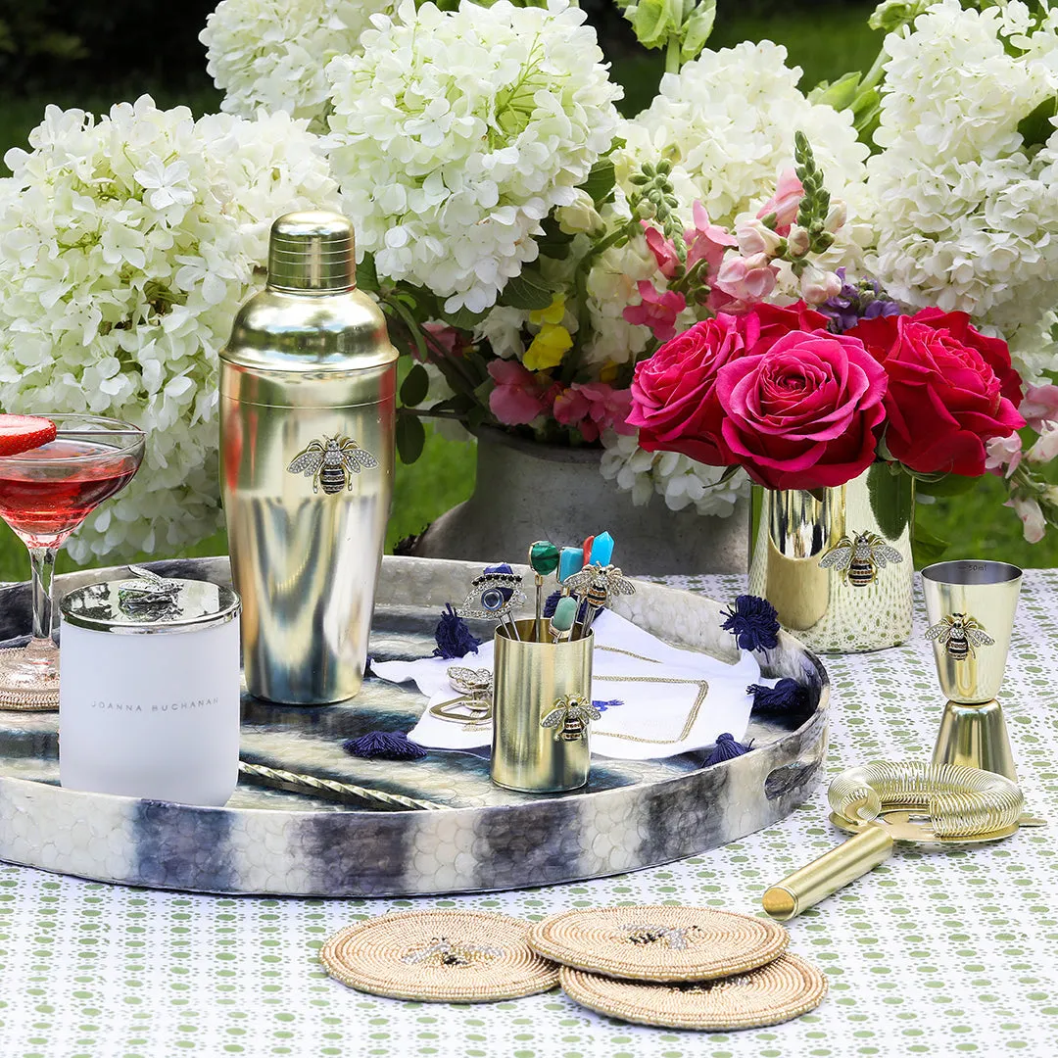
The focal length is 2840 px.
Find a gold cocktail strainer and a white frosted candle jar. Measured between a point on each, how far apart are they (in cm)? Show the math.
Gold cocktail strainer: at (900, 818), depth ≈ 132.7 cm
White frosted candle jar: at (150, 691), depth ≈ 123.7 cm
Gap in the image plane ≈ 34.5 cm
Depth gap = 132.7 - 123.7 = 9.0 cm
Total distance = sqrt(gap in the image plane^2 + depth gap^2) = sqrt(34.5^2 + 9.0^2) = 35.7 cm
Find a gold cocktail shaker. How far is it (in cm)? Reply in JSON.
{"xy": [309, 462], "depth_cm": 140.2}
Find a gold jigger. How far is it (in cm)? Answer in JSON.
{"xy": [971, 658], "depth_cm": 134.0}
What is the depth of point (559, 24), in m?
1.54
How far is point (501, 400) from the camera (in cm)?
169.4
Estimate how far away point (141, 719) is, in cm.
124.6
